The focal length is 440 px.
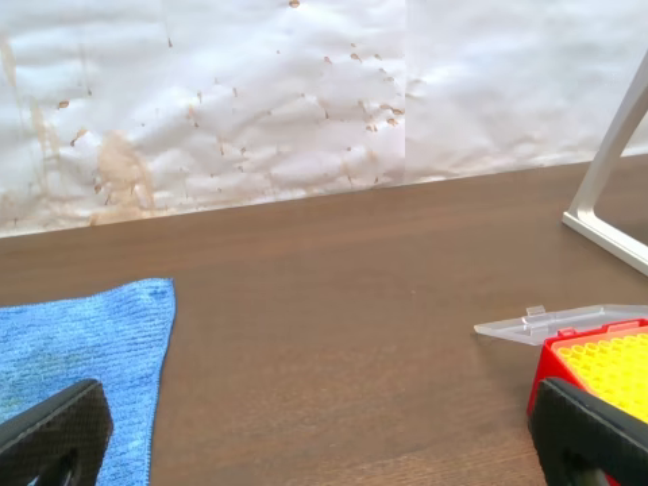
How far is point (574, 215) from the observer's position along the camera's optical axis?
51.1 centimetres

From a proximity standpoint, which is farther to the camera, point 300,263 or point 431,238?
point 431,238

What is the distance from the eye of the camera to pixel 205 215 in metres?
0.58

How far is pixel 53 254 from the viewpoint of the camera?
0.50 metres

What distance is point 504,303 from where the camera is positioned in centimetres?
40.2

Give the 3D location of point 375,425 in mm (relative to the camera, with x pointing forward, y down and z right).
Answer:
(291, 122, 34)

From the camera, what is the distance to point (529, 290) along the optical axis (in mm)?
415

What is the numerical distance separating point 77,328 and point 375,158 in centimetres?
42.9

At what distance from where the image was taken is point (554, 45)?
0.62 meters

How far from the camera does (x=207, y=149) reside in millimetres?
566

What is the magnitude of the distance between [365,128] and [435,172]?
13.1cm

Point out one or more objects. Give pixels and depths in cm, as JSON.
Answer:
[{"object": "white papered wall", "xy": [226, 95], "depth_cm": 54.5}]

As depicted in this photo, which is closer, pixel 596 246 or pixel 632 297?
pixel 632 297

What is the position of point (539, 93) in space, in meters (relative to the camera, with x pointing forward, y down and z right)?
(0.646, -0.217, 0.313)

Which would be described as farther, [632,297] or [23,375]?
[632,297]

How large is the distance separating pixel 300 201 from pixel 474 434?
1.289 ft

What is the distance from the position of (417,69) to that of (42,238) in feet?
1.76

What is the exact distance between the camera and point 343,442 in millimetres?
281
